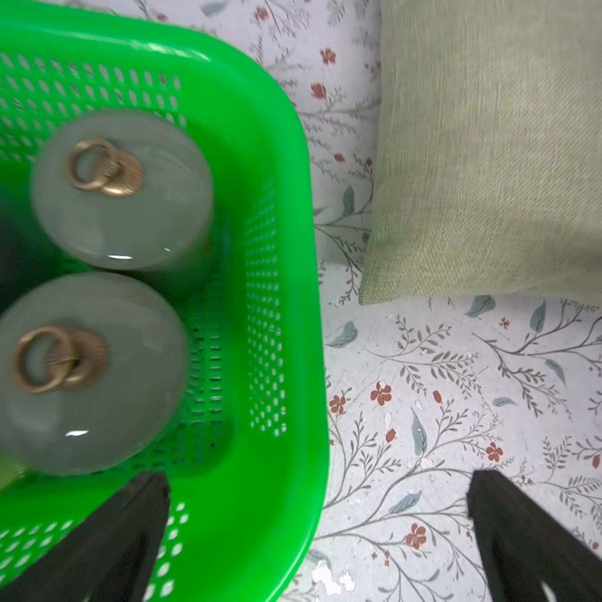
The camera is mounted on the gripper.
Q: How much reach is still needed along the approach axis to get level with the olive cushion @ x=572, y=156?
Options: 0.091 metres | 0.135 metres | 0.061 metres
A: 0.135 metres
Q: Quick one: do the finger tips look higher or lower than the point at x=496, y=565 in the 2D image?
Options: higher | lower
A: higher
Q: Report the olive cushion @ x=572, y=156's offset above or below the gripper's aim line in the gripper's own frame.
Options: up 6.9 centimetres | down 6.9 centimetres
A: up 6.9 centimetres
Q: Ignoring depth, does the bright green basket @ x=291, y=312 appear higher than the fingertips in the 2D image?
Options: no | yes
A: yes
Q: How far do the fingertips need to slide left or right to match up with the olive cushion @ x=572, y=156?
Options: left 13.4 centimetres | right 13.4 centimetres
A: right 13.4 centimetres
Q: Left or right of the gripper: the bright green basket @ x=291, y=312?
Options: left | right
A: left
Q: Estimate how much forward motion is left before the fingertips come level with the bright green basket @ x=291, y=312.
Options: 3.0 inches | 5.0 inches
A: 3.0 inches
